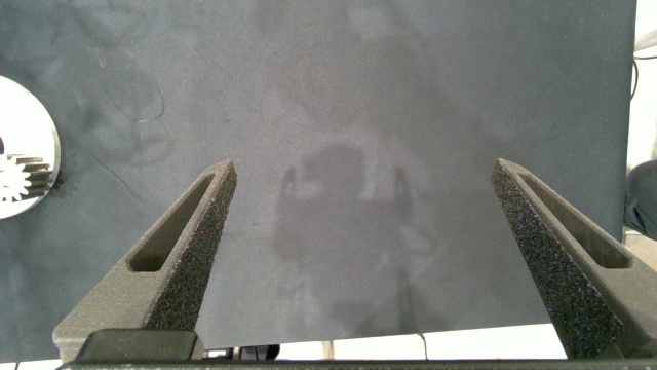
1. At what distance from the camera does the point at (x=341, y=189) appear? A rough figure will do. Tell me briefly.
The camera sees the point at (x=341, y=189) at a depth of 33 cm.
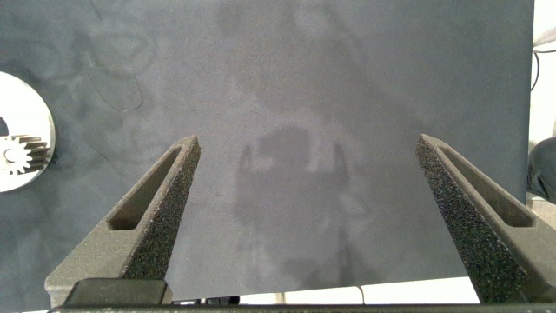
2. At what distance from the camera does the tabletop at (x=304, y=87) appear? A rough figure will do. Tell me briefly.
The camera sees the tabletop at (x=304, y=87) at a depth of 33 cm.
